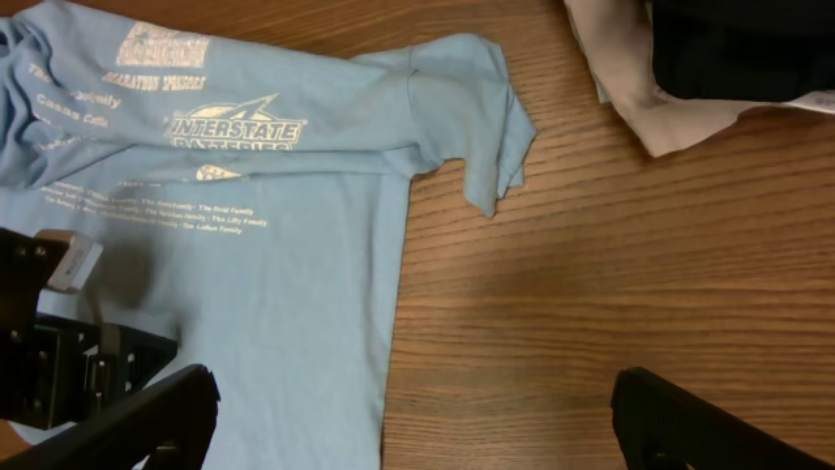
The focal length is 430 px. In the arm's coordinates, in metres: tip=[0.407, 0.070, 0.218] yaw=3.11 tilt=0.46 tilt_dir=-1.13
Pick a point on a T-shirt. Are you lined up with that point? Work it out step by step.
T-shirt: pixel (225, 154)
Spot straight below the gripper: (480, 273)
Error right in the image ≈ -0.218 m
Error up in the image ≈ 0.094 m
Image right, in the arm's axes = (cos(yaw), sin(yaw)) = (cos(3.11), sin(3.11)) = (-1.000, 0.032)
Image up, in the arm's axes = (-sin(yaw), cos(yaw)) = (-0.032, -1.000)
Move = error right × image right + error up × image up = -0.218 × (-1.000, 0.032) + 0.094 × (-0.032, -1.000) = (0.215, -0.101) m
Target = tip + move = (0.407, 0.070) + (0.215, -0.101) = (0.622, -0.031) m
Distance to move = √(0.215² + (-0.101)²) = 0.238 m
Lined up (within 0.02 m)? 0.238 ≥ 0.02, so no
